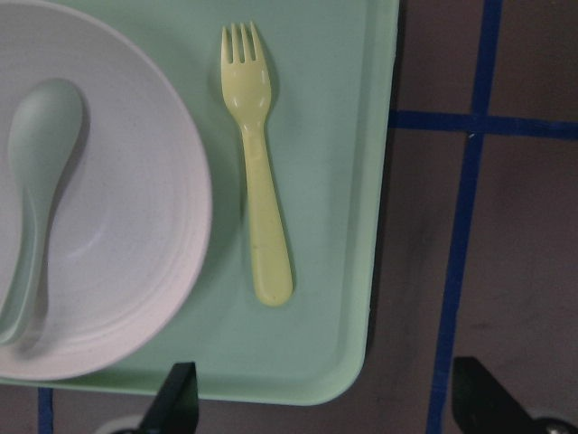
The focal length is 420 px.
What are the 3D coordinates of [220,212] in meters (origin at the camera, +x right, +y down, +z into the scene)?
(-0.040, -0.004, 0.241)

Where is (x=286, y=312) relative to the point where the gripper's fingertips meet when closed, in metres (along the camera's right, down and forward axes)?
(-0.014, -0.002, 0.087)

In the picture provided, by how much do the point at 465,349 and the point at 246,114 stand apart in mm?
188

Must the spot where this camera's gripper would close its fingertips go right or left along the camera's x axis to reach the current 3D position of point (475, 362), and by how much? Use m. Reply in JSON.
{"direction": "right", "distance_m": 0.049}

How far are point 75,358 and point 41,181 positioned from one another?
0.100 meters

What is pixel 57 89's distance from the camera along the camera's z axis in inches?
8.90

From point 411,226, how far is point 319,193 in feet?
0.185

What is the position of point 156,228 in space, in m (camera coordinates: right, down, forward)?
(-0.076, 0.006, 0.240)

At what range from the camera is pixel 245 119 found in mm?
227

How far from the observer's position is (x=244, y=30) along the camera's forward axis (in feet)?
0.739

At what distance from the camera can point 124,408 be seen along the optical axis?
258 mm

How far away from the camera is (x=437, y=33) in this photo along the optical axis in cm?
22.8

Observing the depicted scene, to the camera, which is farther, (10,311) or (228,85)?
(10,311)

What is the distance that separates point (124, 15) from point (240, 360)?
0.677 ft

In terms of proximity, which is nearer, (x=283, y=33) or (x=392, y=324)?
(x=283, y=33)

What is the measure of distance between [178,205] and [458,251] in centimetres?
16.3

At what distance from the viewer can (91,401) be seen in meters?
0.258

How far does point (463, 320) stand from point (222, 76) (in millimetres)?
196

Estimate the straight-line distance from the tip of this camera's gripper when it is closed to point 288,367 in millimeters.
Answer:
97

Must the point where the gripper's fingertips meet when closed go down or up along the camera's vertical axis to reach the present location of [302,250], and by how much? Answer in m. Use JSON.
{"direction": "up", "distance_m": 0.040}

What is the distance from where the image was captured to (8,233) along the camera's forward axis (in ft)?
0.791

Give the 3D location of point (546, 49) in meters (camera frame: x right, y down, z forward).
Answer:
(0.140, -0.092, 0.227)

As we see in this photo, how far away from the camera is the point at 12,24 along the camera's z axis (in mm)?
206

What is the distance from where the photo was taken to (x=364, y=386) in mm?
255
